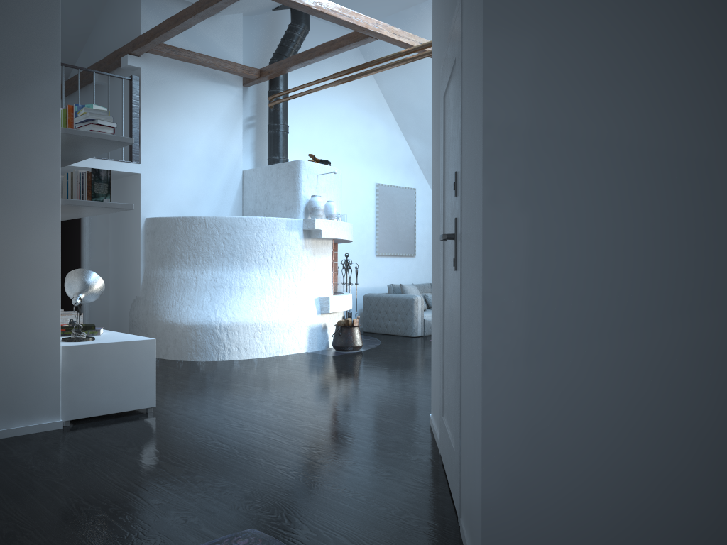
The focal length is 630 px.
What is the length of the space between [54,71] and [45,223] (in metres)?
0.93

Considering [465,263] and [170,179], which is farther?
[170,179]

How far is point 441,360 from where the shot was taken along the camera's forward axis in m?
3.30

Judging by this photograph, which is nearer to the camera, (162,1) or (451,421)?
(451,421)

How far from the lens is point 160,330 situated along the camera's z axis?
6.95m

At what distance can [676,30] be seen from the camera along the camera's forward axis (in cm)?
147

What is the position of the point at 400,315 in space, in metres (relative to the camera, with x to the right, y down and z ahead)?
(0.54, 0.63, 9.31)

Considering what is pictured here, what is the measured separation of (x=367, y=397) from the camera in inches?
192

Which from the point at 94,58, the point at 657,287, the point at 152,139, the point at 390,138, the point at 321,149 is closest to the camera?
the point at 657,287

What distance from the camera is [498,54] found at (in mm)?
1825

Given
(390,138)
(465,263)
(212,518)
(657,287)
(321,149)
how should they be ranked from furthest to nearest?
(390,138) → (321,149) → (212,518) → (465,263) → (657,287)

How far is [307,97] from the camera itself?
30.8 feet

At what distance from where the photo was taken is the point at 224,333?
22.3ft

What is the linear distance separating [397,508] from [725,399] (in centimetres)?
154

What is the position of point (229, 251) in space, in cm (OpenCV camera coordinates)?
(-153, -24, 718)

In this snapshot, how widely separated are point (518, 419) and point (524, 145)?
77 cm

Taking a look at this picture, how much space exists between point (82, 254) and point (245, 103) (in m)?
2.92

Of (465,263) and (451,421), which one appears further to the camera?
(451,421)

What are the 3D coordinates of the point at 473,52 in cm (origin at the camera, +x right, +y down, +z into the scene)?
(36, -73, 208)

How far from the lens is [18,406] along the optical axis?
3727mm

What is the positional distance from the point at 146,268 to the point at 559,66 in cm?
656

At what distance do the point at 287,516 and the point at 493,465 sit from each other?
105 cm

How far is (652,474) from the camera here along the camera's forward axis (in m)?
1.51
